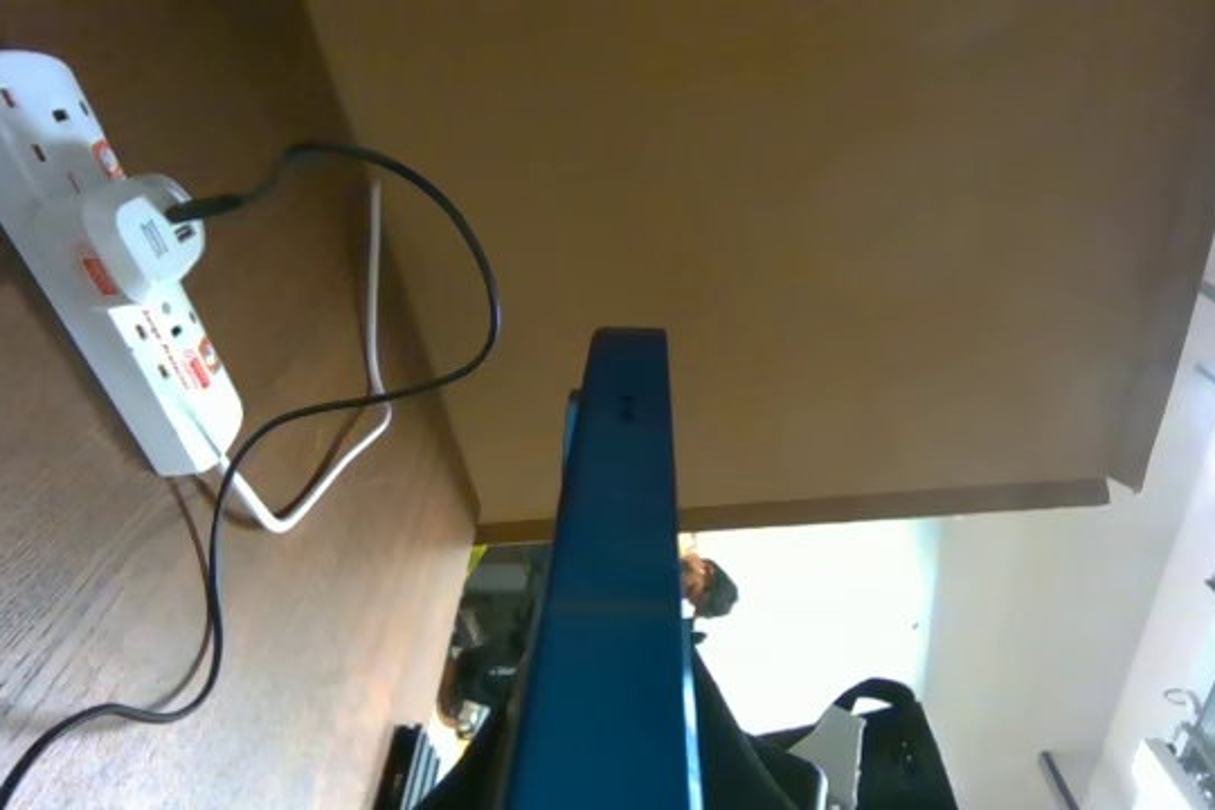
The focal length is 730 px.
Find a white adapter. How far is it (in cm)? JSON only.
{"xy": [111, 257], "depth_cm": 30.7}
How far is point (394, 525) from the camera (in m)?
0.680
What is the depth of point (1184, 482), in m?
2.738
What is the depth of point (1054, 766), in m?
3.632
